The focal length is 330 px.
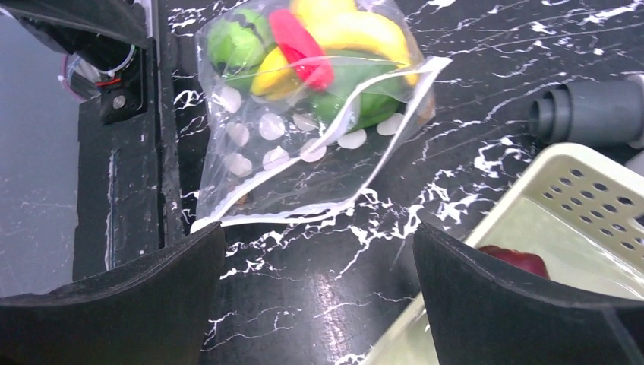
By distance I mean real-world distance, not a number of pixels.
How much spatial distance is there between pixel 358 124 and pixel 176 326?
0.847 feet

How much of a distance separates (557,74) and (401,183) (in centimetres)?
17.5

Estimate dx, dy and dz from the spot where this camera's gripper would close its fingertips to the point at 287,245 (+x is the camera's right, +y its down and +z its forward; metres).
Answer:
(-0.027, 0.041, 0.177)

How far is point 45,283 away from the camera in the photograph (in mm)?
394

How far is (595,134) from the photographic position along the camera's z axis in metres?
0.24

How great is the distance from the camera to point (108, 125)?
1.466ft

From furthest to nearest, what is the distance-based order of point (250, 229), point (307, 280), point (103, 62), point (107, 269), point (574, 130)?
1. point (103, 62)
2. point (107, 269)
3. point (250, 229)
4. point (307, 280)
5. point (574, 130)

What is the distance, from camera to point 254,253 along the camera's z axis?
0.33m

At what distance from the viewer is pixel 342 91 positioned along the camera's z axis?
0.28 meters

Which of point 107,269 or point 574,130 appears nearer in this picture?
point 574,130

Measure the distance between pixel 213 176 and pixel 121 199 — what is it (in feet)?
0.58

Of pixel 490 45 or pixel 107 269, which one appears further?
pixel 107 269

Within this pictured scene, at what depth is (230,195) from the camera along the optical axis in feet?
0.83

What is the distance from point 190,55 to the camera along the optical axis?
17.43 inches

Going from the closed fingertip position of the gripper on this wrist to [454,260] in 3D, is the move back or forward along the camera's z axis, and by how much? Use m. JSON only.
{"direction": "back", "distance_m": 0.047}

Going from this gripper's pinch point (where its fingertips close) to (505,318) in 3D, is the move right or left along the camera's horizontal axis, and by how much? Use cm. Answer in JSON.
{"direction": "right", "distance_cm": 4.9}

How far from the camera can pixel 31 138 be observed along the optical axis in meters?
0.48

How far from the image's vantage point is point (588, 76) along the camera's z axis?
0.965 ft

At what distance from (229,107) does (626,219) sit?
334mm

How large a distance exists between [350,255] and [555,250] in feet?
0.55

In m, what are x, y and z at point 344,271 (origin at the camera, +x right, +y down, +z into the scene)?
(0.020, 0.078, 0.304)

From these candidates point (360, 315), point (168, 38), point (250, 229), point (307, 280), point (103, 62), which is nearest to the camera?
point (360, 315)

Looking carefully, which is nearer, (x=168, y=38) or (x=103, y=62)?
(x=103, y=62)

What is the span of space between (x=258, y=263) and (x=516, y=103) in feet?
0.95

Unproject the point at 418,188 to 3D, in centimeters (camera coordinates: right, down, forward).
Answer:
(8.9, 0.3, 30.7)

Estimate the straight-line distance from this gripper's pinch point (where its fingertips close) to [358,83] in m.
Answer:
0.16

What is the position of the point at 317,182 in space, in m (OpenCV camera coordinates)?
(-0.005, -0.004, 0.337)
